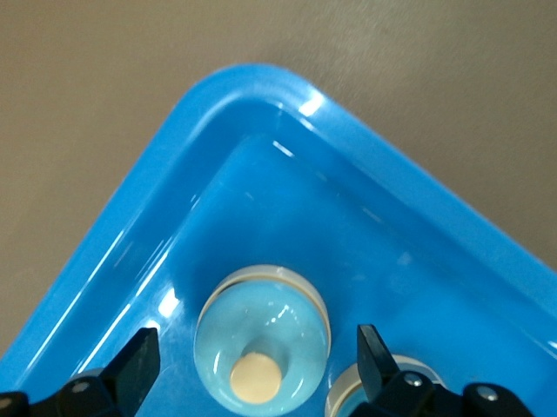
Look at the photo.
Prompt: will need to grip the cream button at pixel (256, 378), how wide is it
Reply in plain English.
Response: 21 millimetres, roughly.

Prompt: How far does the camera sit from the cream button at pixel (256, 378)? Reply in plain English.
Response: The cream button at pixel (256, 378) sits about 133 millimetres away.

